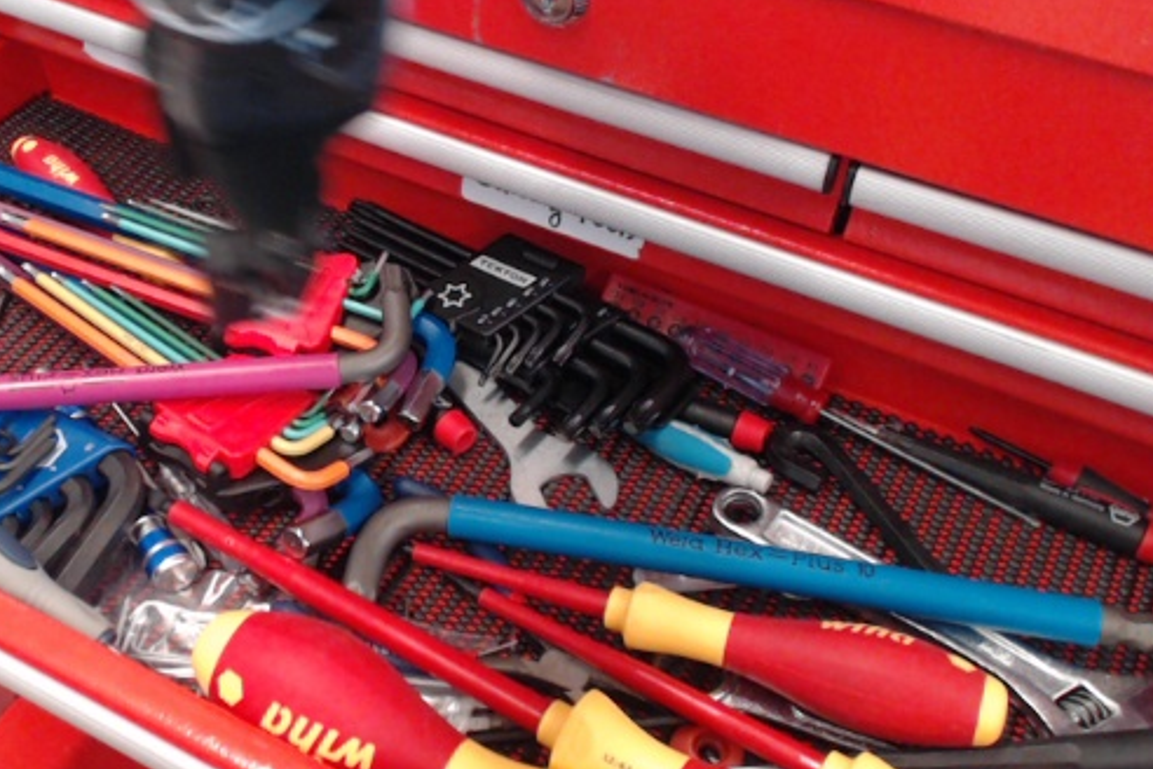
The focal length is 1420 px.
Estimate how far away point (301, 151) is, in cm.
32.1
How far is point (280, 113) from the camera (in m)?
0.316
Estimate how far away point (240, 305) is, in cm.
33.0
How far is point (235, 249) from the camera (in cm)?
32.5
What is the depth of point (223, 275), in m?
0.324
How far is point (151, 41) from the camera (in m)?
0.351
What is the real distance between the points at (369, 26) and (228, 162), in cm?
4.5
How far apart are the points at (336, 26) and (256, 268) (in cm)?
5.9
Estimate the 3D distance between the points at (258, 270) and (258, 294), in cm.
0.8
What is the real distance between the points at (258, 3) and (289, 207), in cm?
5.0
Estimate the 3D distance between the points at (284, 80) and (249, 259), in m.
0.042
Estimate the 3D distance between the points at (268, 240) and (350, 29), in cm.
4.8
